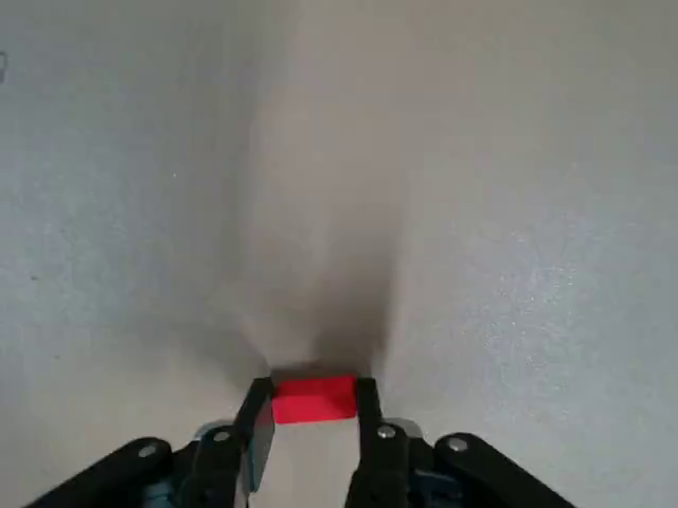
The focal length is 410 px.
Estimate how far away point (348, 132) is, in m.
0.14
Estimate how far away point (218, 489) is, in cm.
8.2
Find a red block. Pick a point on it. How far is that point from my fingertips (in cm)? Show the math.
Where the fingertips would meet: at (317, 399), depth ~ 15.6 cm
Red block: at (323, 399), depth ~ 15.0 cm
Ahead = object depth - fingertip depth = 15.0 - 15.6 = -0.6 cm
Right of the fingertips ~ 0.2 cm
Down from the fingertips ~ -0.2 cm
Total distance = sqrt(ahead**2 + right**2 + down**2) = sqrt((-0.6)**2 + 0.2**2 + (-0.2)**2) = 0.7 cm
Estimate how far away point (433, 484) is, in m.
0.10
